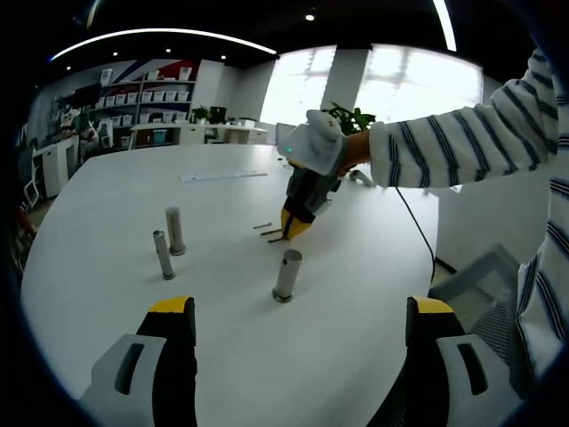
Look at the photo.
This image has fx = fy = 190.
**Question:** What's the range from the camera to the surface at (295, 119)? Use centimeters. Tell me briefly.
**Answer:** Measured from the camera, the surface at (295, 119) is 326.2 cm away.

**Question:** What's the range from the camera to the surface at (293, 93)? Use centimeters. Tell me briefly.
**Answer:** Measured from the camera, the surface at (293, 93) is 315.4 cm away.

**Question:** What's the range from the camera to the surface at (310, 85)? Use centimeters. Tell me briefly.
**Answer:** Measured from the camera, the surface at (310, 85) is 286.2 cm away.

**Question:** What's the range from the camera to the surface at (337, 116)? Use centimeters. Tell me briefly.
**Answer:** Measured from the camera, the surface at (337, 116) is 80.2 cm away.

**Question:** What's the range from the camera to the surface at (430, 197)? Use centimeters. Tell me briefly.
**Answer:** Measured from the camera, the surface at (430, 197) is 128.4 cm away.

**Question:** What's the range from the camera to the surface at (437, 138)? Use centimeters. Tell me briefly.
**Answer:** Measured from the camera, the surface at (437, 138) is 19.0 cm away.

